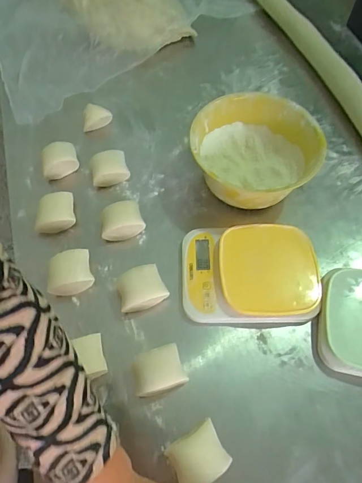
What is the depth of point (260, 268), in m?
0.532
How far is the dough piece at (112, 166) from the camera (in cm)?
64.1
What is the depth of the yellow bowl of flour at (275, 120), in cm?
62.3
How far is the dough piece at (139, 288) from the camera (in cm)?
53.8
